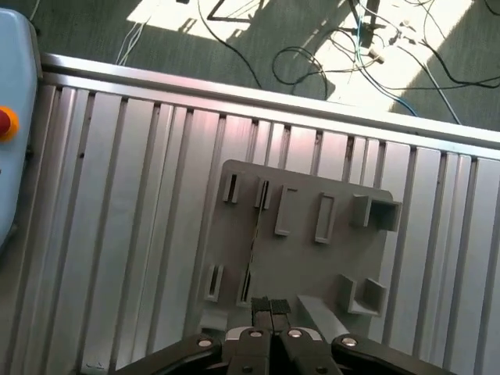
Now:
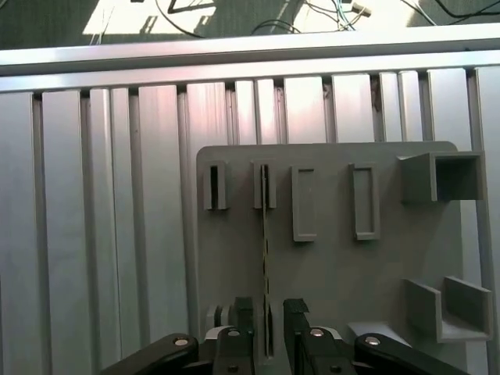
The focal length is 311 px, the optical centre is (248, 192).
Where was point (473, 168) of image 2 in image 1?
[394, 211]
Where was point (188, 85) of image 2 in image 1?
[228, 116]
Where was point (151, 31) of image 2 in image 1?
[189, 32]
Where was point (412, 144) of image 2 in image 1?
[365, 187]
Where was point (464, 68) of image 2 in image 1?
[410, 145]
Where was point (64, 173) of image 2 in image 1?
[131, 155]
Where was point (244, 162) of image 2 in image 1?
[254, 175]
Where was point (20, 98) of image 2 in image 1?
[113, 99]
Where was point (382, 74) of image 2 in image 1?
[356, 137]
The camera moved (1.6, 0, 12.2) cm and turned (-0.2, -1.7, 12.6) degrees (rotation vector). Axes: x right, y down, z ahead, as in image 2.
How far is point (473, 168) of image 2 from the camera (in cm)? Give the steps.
Same point in image 1: (394, 211)
Lens distortion: small
With the camera's turn undone = (394, 211) rotated by (0.2, 1.7, -12.6) degrees = (406, 176)
Shift in x = 406 − 473 = -67 px
Pixels from centre = 406 − 248 = 158 px
Depth = (focal length × move right − pixels from centre × move ahead) / shift = (311 × 1.6 − 158 × 12.2) / (-67) = (497.6 − 1927.6) / (-67) = -1430 / (-67) = 21.3 cm
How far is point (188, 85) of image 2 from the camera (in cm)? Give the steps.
Same point in image 1: (228, 116)
Lens distortion: small
With the camera's turn undone = (228, 116) rotated by (0.2, 1.7, -12.6) degrees = (221, 120)
Shift in y = 120 − 85 = 35 px
Pixels from centre = 120 − 192 = -72 px
Depth = (focal length × move down − pixels from centre × move ahead) / shift = (311 × 0 − (-72) × 12.2) / 35 = (0 − (-878.4)) / 35 = 878.4 / 35 = 25.1 cm
